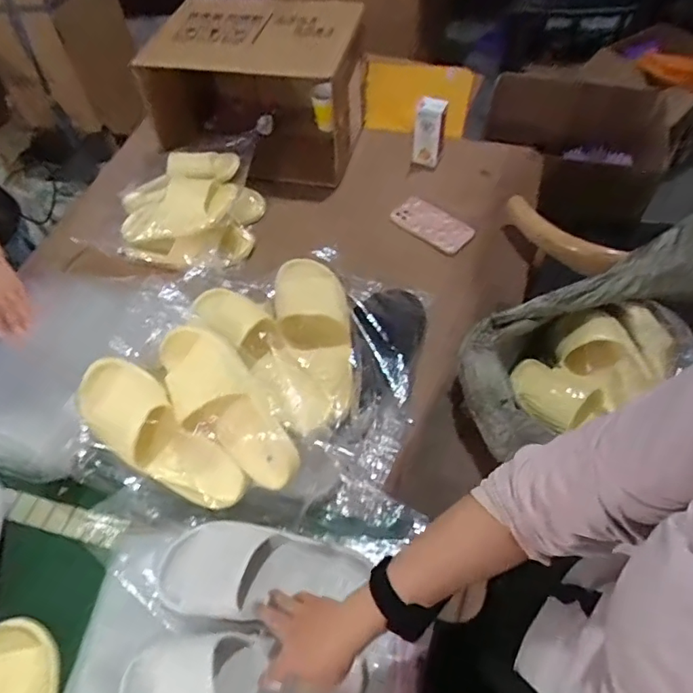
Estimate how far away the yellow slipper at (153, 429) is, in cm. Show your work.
Edges: (88, 367), (227, 508)
Physical size across the line of sight: about 27.1 cm
Size in pixels = sqrt((227 - 88)^2 + (508 - 367)^2) = 198 px
Focal length: about 510 px
Distance = focal length * physical size / size in pixels = 510 * 27.1 / 198 = 69.8 cm
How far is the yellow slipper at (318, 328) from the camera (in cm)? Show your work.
Edges: (327, 266), (336, 417)
Physical size across the line of sight: about 22.5 cm
Size in pixels = sqrt((336 - 327)^2 + (417 - 266)^2) = 151 px
Distance = focal length * physical size / size in pixels = 510 * 22.5 / 151 = 76.0 cm
